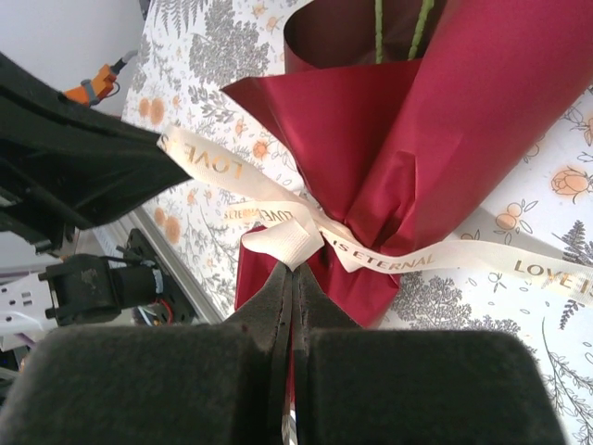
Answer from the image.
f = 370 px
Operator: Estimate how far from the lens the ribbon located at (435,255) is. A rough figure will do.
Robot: 25 centimeters
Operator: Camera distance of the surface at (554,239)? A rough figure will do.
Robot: 24 centimeters
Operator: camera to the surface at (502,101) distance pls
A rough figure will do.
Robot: 18 centimeters
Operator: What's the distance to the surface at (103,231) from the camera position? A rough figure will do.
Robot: 69 centimeters
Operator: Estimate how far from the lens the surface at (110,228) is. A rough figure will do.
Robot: 67 centimeters
